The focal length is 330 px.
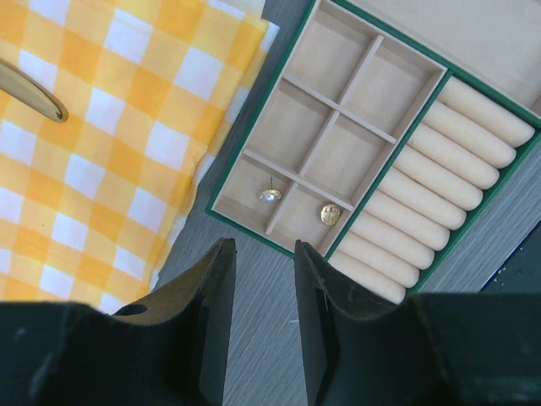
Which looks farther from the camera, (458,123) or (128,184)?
(128,184)

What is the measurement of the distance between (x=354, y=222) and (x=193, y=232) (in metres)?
0.12

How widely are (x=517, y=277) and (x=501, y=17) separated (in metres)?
0.18

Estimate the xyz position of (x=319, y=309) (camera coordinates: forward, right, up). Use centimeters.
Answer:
(8.1, 1.2, -2.5)

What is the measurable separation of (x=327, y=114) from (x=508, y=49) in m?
0.11

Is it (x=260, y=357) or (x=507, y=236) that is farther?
(x=260, y=357)

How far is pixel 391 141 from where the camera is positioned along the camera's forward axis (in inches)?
7.85

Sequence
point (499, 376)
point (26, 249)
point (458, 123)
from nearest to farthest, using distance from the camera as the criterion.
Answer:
1. point (499, 376)
2. point (458, 123)
3. point (26, 249)

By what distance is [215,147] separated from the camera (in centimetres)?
22.1

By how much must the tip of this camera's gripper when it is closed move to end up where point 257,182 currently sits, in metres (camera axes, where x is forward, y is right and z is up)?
(0.082, -0.006, 0.034)

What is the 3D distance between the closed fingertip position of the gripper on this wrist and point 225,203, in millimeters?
96

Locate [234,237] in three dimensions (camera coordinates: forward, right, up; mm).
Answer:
(250, -28, -24)

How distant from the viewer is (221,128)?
0.22 m

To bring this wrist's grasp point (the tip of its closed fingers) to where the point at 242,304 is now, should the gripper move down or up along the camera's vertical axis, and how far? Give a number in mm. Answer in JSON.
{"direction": "down", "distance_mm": 62}

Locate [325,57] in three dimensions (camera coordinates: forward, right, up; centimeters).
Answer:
(20.3, 3.3, 9.1)

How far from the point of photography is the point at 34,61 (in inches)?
8.57

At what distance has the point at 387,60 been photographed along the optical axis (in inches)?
7.87

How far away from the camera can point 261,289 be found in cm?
26.2

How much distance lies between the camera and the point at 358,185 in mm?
224

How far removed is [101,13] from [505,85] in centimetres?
25.2

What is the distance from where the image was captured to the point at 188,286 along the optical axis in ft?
0.29

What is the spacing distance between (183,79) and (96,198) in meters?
0.11

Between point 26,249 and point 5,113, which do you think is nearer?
point 5,113

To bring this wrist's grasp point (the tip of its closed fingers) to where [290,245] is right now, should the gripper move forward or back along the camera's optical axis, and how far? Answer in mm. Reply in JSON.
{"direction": "forward", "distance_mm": 83}

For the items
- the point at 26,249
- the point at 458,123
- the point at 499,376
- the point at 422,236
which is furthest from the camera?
the point at 26,249

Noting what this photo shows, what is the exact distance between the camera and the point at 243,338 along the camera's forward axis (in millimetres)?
277

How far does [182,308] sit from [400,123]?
183 mm
